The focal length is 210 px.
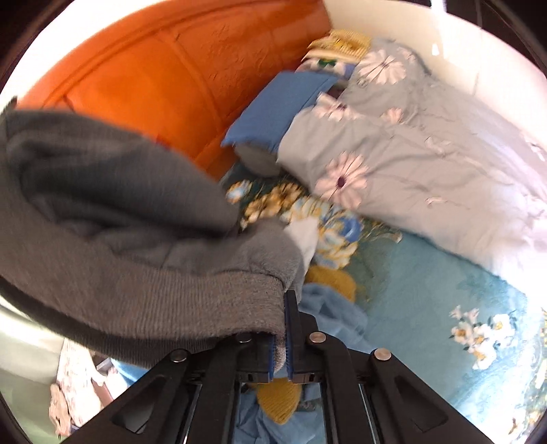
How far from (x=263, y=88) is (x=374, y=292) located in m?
0.67

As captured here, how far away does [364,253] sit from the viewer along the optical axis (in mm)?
422

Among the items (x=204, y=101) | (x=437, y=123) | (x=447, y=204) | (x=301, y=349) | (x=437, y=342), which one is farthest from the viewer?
(x=437, y=123)

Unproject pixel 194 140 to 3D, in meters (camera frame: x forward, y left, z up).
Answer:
(0.466, 0.211, 0.256)

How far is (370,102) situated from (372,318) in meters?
0.62

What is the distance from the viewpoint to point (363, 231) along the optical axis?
44.4cm

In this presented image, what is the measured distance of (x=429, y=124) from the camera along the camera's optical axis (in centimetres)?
49.9

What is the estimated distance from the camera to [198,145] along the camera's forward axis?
19.10 inches

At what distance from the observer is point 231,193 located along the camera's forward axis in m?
0.59

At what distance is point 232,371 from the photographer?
6.0cm

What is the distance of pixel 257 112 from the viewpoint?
19.74 inches

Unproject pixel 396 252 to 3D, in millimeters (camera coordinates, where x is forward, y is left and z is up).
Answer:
(402, -259, -29)

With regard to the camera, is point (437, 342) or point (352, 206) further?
point (352, 206)

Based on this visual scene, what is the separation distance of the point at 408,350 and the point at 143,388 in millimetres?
428

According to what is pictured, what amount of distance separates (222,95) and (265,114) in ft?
0.45

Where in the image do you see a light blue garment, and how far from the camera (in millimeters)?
[328,307], 312 millimeters

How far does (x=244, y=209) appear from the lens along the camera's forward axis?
546 mm

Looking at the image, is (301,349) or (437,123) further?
(437,123)
